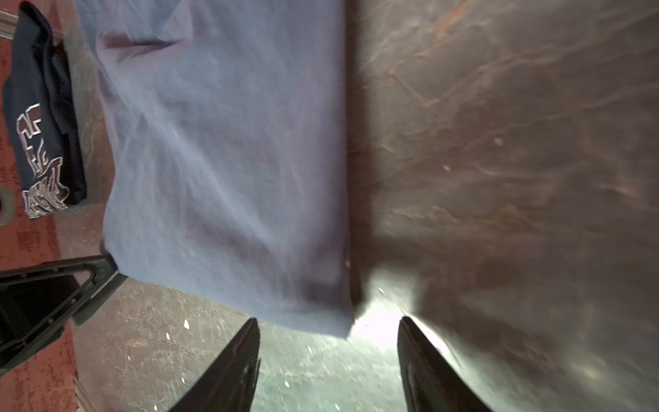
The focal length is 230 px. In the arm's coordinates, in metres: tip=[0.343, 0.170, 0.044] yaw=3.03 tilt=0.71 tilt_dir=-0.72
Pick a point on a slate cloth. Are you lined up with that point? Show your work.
Slate cloth: pixel (223, 78)
Going straight down, the gripper lands at: (349, 307)
Gap right in the image: about -0.058 m
Gap up in the image: about 0.106 m
Image right, in the arm's axes = (cos(yaw), sin(yaw)) = (cos(3.03), sin(3.03)) = (-0.994, 0.111)
Image up, in the arm's axes = (-sin(yaw), cos(yaw)) = (-0.111, -0.994)
Move = gap right * image right + gap up * image up = -0.058 * (-0.994, 0.111) + 0.106 * (-0.111, -0.994) = (0.046, -0.112) m
Target = tip + move = (0.343, 0.170) + (0.046, -0.112) = (0.389, 0.058) m
Distance to move = sqrt(0.046^2 + (-0.112)^2) = 0.121 m
Lined up (within 0.02 m)? 0.121 >= 0.02, so no
